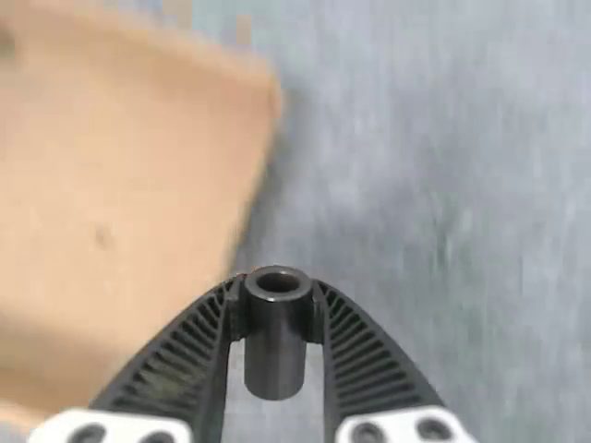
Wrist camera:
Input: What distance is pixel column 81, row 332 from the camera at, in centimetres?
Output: 21
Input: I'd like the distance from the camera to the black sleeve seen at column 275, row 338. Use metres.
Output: 0.12
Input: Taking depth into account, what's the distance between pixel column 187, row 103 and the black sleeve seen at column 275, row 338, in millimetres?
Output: 172
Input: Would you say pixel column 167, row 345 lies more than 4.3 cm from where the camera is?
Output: yep
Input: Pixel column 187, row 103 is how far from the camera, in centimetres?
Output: 24
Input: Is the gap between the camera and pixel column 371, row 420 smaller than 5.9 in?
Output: yep
